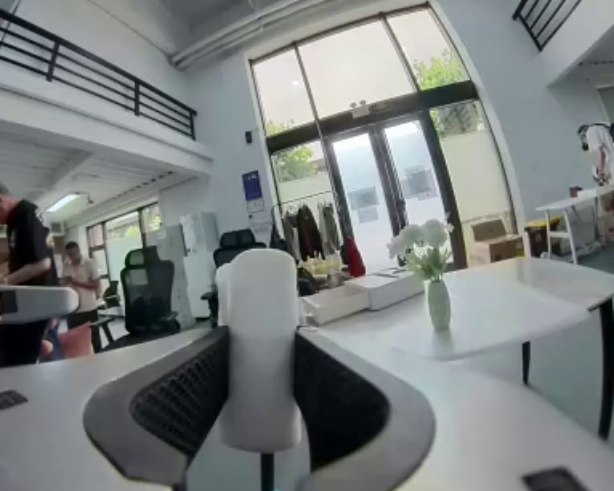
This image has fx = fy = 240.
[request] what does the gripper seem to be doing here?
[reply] holding a white rounded object
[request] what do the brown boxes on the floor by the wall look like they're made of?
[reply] cardboard
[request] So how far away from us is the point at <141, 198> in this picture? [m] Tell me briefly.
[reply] About 4.03 metres.
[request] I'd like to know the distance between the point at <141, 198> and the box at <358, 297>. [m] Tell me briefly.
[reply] Around 4.80 metres.
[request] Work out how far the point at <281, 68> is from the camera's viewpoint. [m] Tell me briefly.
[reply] Approximately 3.58 metres.
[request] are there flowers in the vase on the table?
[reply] yes, there are white flowers in it.
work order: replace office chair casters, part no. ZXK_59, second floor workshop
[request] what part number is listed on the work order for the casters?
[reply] ZXK_59
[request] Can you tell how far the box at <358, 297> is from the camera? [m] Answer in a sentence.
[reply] It's 0.85 metres away.
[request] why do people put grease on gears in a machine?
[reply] it cuts down friction and wear so the gears run smoothly and last longer.
